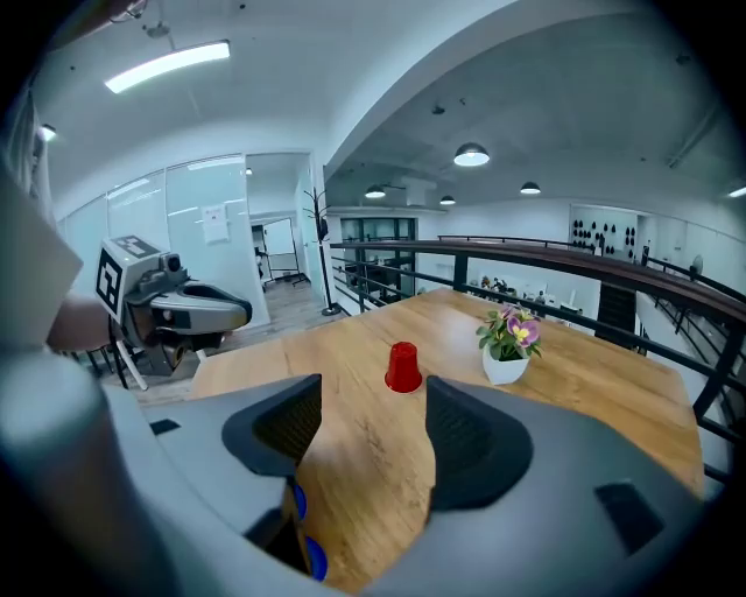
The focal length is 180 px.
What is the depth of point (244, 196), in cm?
175.5
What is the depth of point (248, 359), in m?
0.40
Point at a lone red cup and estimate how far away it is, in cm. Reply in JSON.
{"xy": [402, 367], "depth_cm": 28.8}
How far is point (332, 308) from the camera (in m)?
2.58
